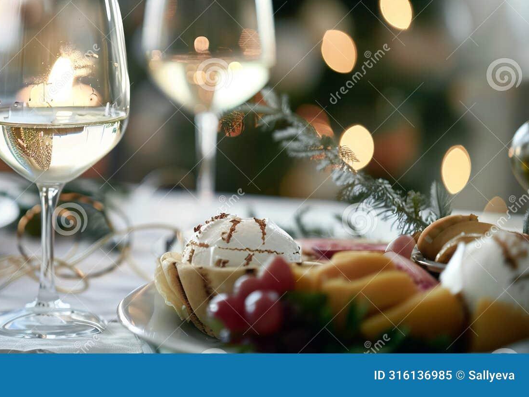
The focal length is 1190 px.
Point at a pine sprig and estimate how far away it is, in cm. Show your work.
Pixel: (343, 169)
Edge pixels: (246, 105), (434, 221)
Size in the image = √((434 − 246)² + (221 − 105)²) = 221 px
Actual size ≈ 13.2 cm
Distance from the camera = focal length × actual size ÷ size in the image = 1190 × 13.2 ÷ 221 = 71.1 cm
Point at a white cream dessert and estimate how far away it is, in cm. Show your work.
Pixel: (219, 262)
Edge pixels: (163, 296), (277, 227)
Size in the image = √((277 − 163)² + (296 − 227)²) = 133 px
Actual size ≈ 7.4 cm
Distance from the camera = focal length × actual size ÷ size in the image = 1190 × 7.4 ÷ 133 = 66.2 cm
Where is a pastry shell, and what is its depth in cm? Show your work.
Pixel: (195, 287)
Edge pixels: (155, 283), (255, 275)
Size in the image = √((255 − 155)² + (283 − 275)²) = 100 px
Actual size ≈ 5.3 cm
Distance from the camera = focal length × actual size ÷ size in the image = 1190 × 5.3 ÷ 100 = 63.1 cm
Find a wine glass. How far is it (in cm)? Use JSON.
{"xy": [50, 103], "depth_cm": 68.3}
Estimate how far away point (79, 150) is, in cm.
70.3
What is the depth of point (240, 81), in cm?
97.4
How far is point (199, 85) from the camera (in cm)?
96.5
